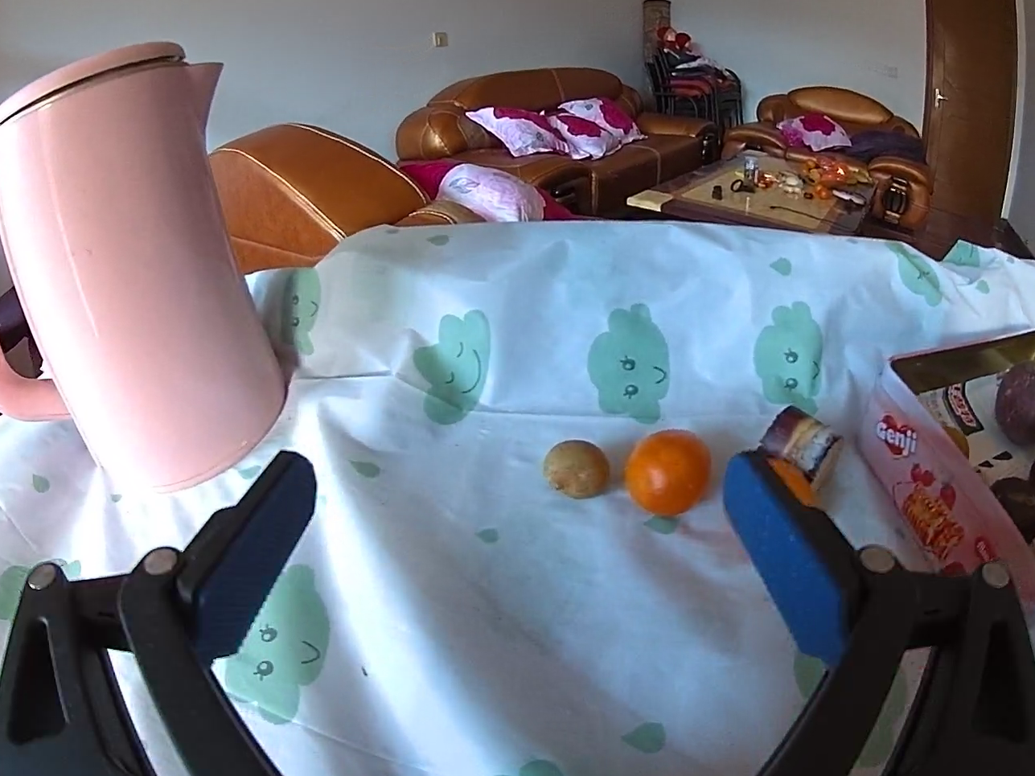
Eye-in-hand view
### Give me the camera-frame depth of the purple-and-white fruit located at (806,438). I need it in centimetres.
17.5cm

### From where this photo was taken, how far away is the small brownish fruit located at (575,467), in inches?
7.6in

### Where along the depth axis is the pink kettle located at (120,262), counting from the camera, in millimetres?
169mm

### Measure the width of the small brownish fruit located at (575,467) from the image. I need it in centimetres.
2.8cm

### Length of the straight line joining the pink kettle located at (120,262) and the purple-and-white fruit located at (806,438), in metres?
0.310m

